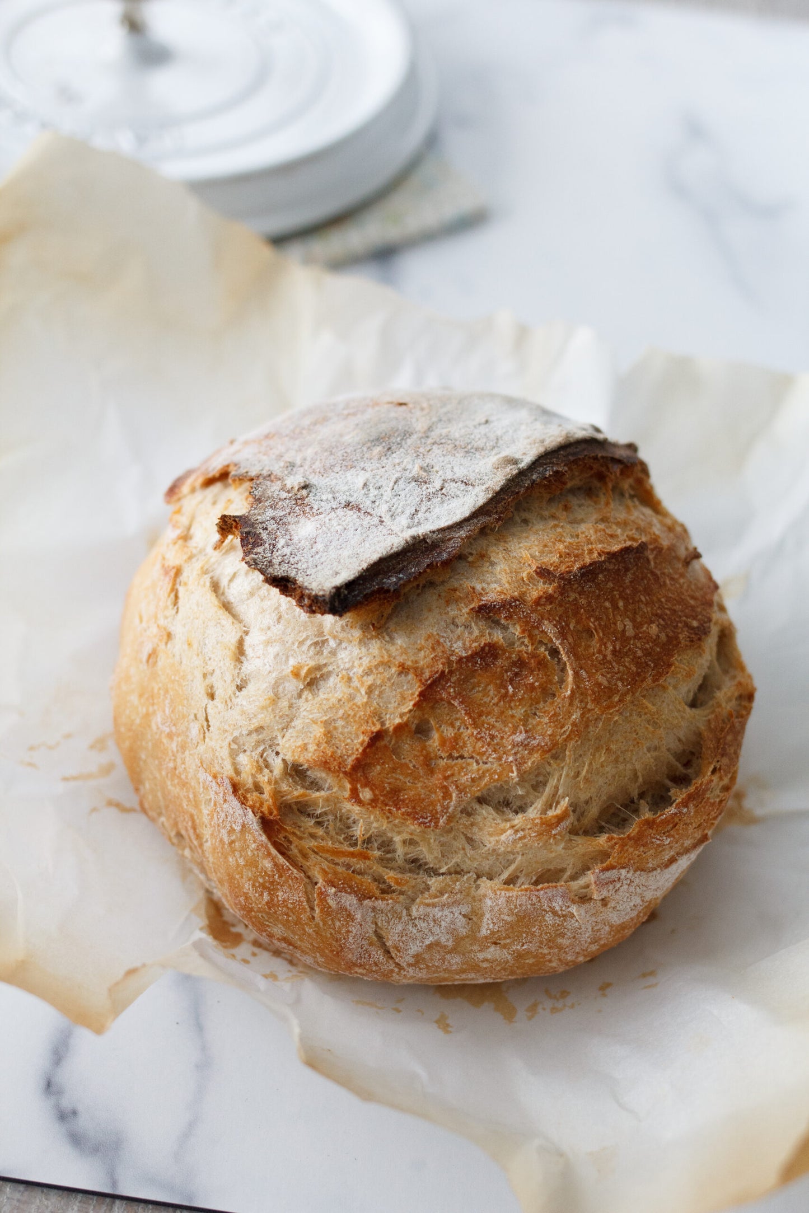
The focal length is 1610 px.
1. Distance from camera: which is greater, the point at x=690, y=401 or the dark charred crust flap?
the point at x=690, y=401
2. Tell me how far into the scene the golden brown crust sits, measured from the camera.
about 19.1 inches
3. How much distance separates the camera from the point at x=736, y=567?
about 24.1 inches
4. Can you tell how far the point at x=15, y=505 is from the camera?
about 23.7 inches
